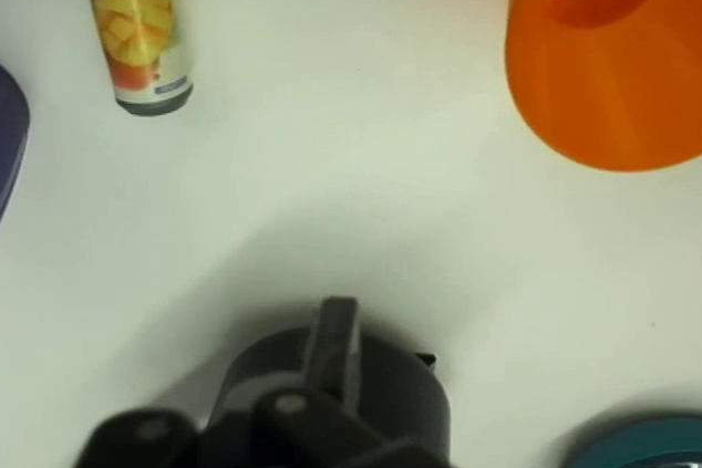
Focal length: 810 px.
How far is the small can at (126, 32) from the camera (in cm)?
26.3
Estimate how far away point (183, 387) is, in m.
0.402
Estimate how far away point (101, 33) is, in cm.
27.4
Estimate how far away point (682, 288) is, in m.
0.369
